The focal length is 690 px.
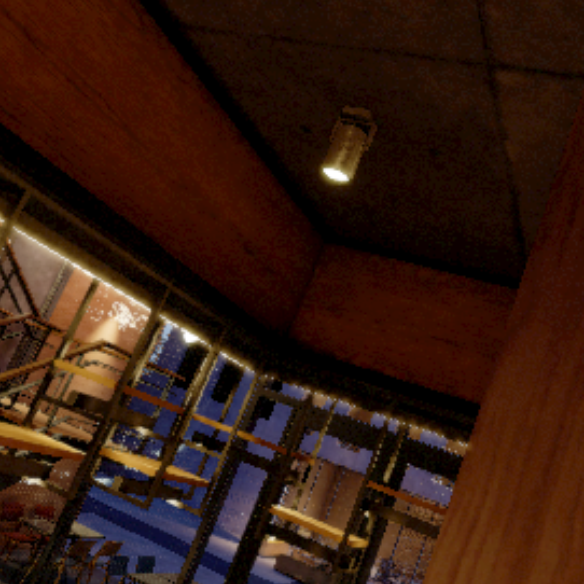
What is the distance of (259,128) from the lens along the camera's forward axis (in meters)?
4.00

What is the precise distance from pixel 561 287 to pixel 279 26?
190 cm

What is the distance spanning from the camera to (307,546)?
15.8ft

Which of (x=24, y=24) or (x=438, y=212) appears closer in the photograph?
(x=24, y=24)

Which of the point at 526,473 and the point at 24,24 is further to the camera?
the point at 24,24

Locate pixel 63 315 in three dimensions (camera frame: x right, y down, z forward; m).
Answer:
(-3.57, 0.38, 11.47)

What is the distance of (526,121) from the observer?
284cm

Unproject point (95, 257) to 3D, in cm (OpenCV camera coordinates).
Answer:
(-109, -20, 405)

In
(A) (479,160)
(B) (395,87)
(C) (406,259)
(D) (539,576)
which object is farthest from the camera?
(C) (406,259)

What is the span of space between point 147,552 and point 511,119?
1662cm

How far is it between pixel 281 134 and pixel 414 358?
1811mm

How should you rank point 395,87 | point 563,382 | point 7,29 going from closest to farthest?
1. point 563,382
2. point 7,29
3. point 395,87

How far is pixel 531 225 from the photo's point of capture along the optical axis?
12.3 feet

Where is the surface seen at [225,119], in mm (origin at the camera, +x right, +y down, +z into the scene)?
(-349, -956, 3886)

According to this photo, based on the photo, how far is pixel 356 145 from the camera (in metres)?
3.28

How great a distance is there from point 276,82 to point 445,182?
103 cm

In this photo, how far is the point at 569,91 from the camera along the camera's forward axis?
2543 mm

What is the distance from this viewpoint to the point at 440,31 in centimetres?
254

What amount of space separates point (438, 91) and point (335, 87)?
21.3 inches

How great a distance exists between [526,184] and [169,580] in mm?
8589

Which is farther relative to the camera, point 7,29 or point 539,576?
point 7,29

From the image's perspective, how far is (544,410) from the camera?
4.95 ft

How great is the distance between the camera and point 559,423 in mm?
1487
